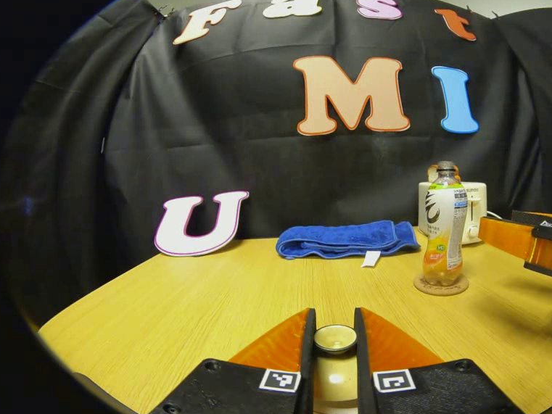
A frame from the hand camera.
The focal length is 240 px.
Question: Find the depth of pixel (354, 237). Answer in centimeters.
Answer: The camera is 57 cm from pixel (354, 237).

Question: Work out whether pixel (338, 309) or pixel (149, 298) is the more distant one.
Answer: Pixel (149, 298) lies farther out.

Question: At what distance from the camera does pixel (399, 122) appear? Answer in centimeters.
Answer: 65 cm or so.

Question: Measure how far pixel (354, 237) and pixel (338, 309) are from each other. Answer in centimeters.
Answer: Straight line: 31 cm.

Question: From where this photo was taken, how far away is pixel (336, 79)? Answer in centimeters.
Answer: Estimated at 65 cm.

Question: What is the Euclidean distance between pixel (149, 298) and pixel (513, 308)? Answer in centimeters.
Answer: Roughly 58 cm.

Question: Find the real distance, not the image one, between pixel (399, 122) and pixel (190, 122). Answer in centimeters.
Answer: Best guess: 78 cm.

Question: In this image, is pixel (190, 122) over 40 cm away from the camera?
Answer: Yep.

